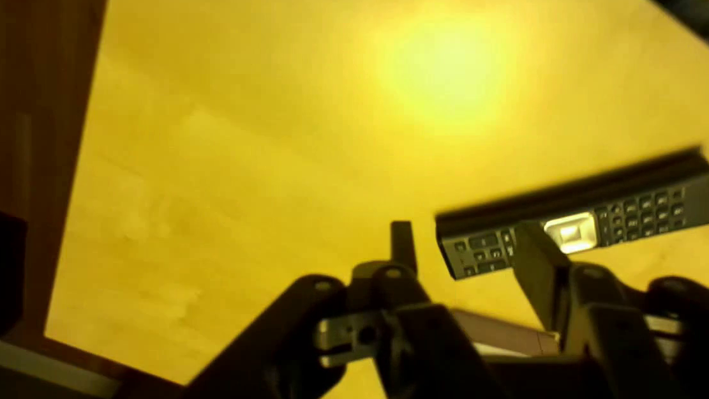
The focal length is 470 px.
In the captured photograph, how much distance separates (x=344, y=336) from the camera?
0.116 metres

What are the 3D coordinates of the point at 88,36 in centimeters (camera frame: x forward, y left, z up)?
(125.7, 69.0, 42.5)

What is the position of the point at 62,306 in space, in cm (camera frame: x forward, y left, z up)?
(50.8, 30.7, -11.3)

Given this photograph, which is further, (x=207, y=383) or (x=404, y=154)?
(x=404, y=154)

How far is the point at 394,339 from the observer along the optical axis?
0.100 meters

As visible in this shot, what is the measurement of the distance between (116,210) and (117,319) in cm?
15.8

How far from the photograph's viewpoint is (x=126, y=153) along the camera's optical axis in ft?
1.218

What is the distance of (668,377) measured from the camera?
0.257 feet

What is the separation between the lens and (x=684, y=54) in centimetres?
26.9

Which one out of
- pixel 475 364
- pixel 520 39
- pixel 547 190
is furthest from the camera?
pixel 547 190

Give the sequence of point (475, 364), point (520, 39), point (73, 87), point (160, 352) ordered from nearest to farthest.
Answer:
point (475, 364)
point (520, 39)
point (160, 352)
point (73, 87)

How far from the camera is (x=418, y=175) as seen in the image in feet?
1.122

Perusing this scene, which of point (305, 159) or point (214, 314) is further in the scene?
point (214, 314)

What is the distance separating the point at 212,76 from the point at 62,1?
3.828 ft

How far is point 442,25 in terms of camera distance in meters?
0.279

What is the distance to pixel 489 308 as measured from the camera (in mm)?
415

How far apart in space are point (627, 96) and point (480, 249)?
140mm

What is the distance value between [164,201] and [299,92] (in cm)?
16.0

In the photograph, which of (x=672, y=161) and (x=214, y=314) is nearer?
(x=672, y=161)

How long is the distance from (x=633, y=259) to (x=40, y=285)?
2131 mm

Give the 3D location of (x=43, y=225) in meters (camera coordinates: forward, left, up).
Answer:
(1.694, 1.086, -0.092)

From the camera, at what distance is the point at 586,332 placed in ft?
0.322

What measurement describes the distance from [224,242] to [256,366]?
1.101ft
